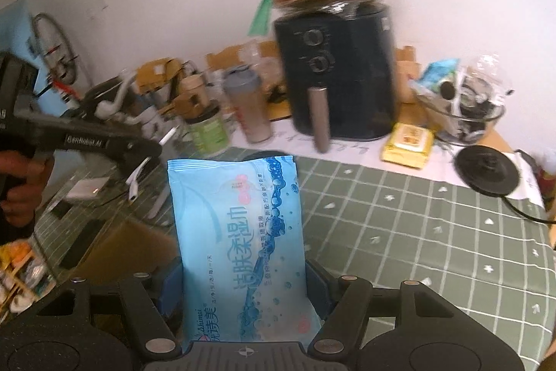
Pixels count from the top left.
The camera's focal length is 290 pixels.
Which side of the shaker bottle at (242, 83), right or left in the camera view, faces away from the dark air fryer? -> left
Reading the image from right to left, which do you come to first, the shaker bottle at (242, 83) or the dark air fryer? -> the dark air fryer
